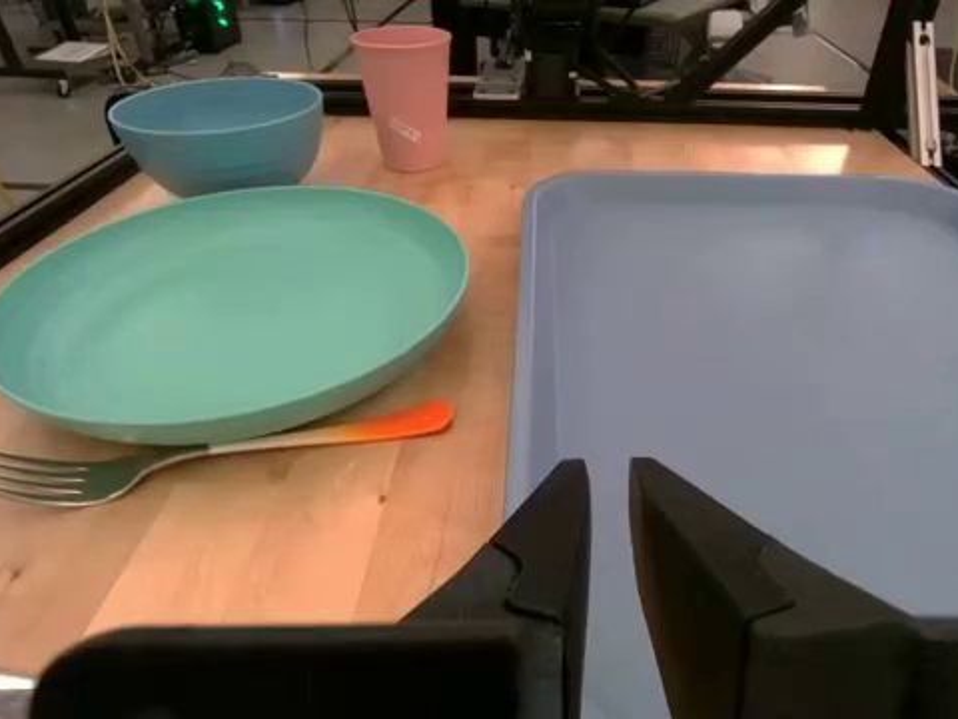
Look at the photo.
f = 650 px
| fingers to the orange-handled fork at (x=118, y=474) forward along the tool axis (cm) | 16 |
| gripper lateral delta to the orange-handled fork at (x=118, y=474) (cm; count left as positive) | +20 |
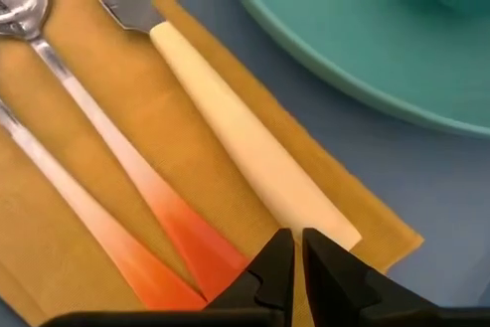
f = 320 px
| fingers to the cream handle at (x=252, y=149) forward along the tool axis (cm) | 2 |
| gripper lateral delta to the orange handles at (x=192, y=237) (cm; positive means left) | +4 |
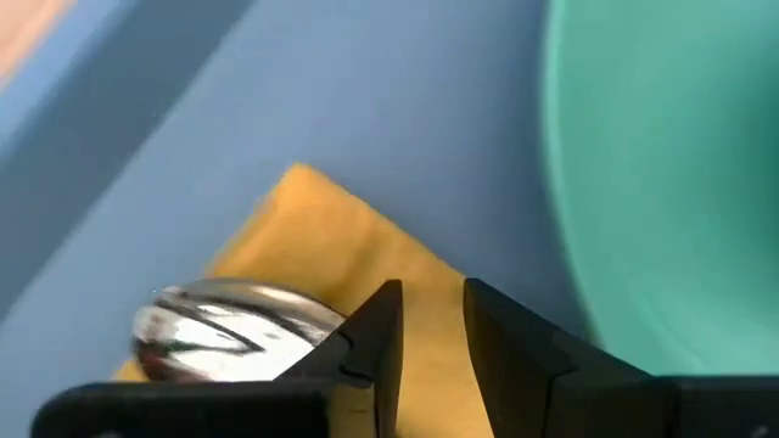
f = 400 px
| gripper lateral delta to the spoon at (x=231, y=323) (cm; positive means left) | +5 |
